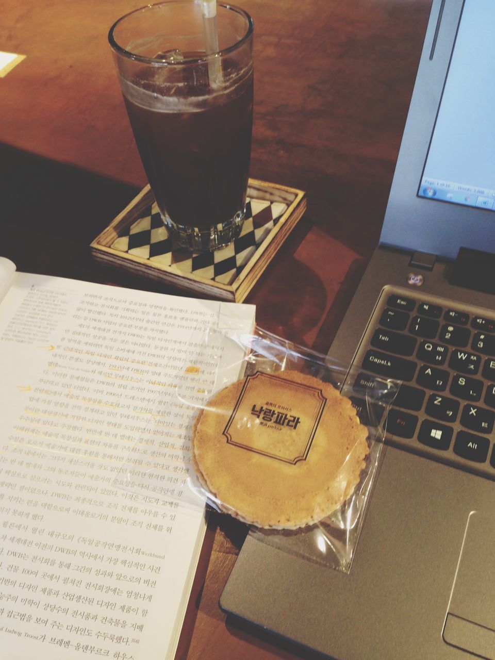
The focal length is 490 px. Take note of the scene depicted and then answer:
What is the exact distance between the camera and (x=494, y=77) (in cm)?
39

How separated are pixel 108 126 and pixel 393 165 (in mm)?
442

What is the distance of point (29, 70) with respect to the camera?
0.90 meters

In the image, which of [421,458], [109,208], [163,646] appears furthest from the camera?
[109,208]

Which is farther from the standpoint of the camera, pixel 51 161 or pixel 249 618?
pixel 51 161

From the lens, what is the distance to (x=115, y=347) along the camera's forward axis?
0.48 metres

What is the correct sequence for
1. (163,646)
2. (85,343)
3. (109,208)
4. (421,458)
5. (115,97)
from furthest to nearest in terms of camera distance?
(115,97) → (109,208) → (85,343) → (421,458) → (163,646)

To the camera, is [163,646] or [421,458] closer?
[163,646]

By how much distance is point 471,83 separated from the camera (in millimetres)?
399

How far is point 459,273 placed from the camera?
49 centimetres

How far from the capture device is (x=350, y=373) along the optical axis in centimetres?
43

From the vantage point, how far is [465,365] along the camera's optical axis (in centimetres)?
41

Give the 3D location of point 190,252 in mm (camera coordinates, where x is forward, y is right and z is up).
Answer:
(546, -64, 86)

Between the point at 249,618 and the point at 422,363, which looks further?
the point at 422,363

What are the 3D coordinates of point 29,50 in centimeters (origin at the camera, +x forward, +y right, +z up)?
(95, -43, 54)

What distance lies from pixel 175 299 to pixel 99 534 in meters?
0.24

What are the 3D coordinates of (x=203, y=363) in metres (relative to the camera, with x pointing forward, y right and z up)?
(0.45, -0.04, -0.03)

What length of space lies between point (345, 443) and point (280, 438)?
0.05 m

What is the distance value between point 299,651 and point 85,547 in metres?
0.17

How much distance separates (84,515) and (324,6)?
1056 mm

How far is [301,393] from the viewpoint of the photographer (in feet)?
1.32

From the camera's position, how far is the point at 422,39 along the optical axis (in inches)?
34.7

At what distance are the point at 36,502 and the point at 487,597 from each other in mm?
332
